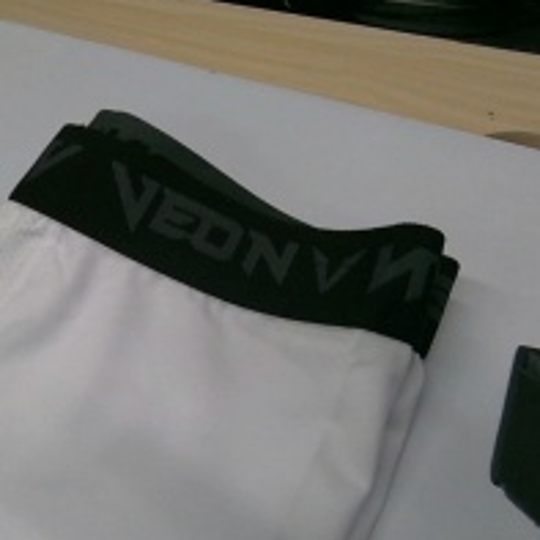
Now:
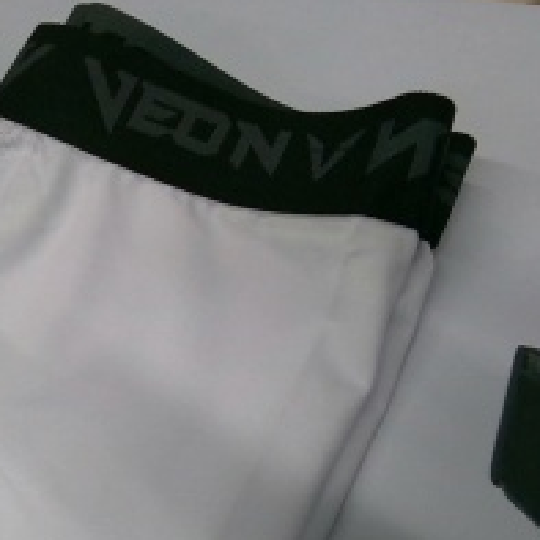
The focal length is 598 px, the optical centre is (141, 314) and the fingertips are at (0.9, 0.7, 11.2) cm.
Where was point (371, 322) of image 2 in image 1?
[370, 427]
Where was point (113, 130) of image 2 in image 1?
[135, 230]
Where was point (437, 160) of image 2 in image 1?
[429, 284]
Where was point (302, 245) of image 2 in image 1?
[309, 351]
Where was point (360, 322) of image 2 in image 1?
[361, 426]
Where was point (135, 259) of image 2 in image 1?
[150, 350]
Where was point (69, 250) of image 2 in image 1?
[89, 339]
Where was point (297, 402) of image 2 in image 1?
[303, 498]
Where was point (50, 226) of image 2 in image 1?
[71, 314]
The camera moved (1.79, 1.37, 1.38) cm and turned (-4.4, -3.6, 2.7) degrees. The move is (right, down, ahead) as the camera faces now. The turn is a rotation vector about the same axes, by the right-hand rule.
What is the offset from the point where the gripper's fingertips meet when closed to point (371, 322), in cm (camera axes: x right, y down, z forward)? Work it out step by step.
In image 1: (370, 427)
Lens distortion: small
Corrected for the turn = (370, 427) rotated by (4.4, 3.6, -2.7) degrees = (416, 370)
Parallax in y = 370 - 322 = 48 px
Pixels from centre = 370 - 314 = 56 px
Depth = (focal length × move down - pixels from centre × move ahead) / parallax = (598 × 1.37 - 56 × 1.38) / 48 = (819.26 - 77.28) / 48 = 741.98 / 48 = 15.5 cm
Right of the camera = (x - centre x) × depth / focal length = (371 - 141) × 15.5 / 598 = 6.0 cm
Down from the camera = (y - centre y) × depth / focal length = (322 - 314) × 15.5 / 598 = 0.2 cm
From the fingertips = (right, down, depth) - fingertips = (6.0, 0.2, 15.5) - (0.9, 0.7, 11.2) = (5.1, -0.5, 4.3) cm
Would closing now pinch that exact spot? no
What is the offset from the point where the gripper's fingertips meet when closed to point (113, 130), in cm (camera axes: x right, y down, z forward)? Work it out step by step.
In image 1: (135, 230)
Lens distortion: small
Corrected for the turn = (135, 230) rotated by (4.4, 3.6, -2.7) degrees = (168, 182)
Parallax in x = 168 - 113 = 55 px
Pixels from centre = 168 - 141 = 27 px
Depth = (focal length × move right - pixels from centre × move ahead) / parallax = (598 × 1.79 - 27 × 1.38) / 55 = (1070.42 - 37.26) / 55 = 1033.16 / 55 = 18.8 cm
Right of the camera = (x - centre x) × depth / focal length = (113 - 141) × 18.8 / 598 = -0.9 cm
Down from the camera = (y - centre y) × depth / focal length = (130 - 314) × 18.8 / 598 = -5.8 cm
From the fingertips = (right, down, depth) - fingertips = (-0.9, -5.8, 18.8) - (0.9, 0.7, 11.2) = (-1.8, -6.5, 7.6) cm
Would closing now pinch that exact spot? no
